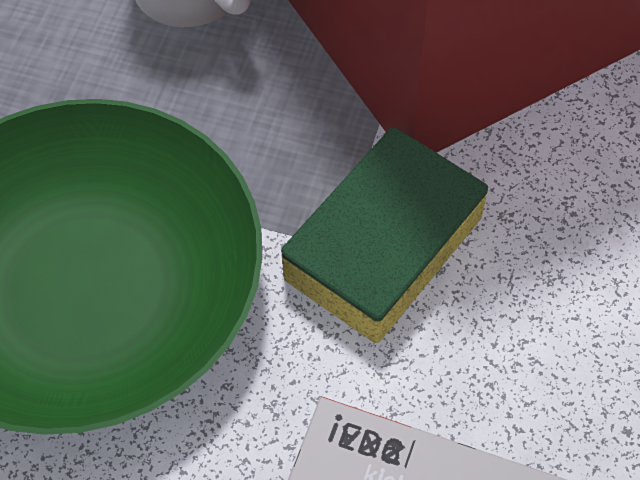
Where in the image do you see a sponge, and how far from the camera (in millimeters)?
(383, 233), 607 millimeters

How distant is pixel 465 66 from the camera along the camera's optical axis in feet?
2.001

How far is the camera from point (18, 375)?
597 mm

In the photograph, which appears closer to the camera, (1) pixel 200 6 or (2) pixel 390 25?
(2) pixel 390 25

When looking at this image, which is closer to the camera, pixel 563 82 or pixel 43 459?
pixel 43 459

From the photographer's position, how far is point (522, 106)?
0.681 metres

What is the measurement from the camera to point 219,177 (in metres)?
0.628

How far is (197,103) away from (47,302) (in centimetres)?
15.0

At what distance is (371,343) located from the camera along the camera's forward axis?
0.613 meters

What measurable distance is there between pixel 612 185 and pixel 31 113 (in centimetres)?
32.3

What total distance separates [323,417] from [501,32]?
0.721 feet

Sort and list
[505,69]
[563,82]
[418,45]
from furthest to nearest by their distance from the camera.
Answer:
[563,82]
[505,69]
[418,45]

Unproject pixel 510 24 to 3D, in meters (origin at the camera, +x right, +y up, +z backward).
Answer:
(0.097, 0.110, -0.600)

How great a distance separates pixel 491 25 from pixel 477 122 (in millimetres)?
86

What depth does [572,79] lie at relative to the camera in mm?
688

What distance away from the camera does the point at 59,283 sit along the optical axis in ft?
2.058

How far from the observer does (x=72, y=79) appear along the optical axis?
69.8 cm

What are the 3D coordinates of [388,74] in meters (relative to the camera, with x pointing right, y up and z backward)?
(0.037, 0.089, -0.631)
